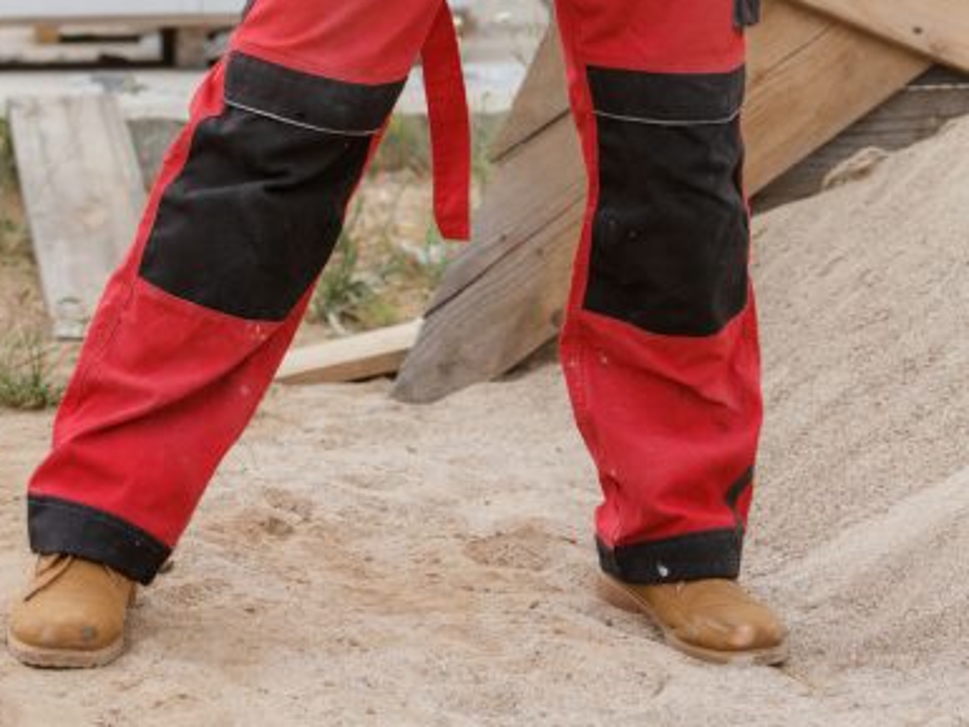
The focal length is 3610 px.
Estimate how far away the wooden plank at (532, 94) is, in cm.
604.7
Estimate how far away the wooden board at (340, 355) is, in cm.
655.2
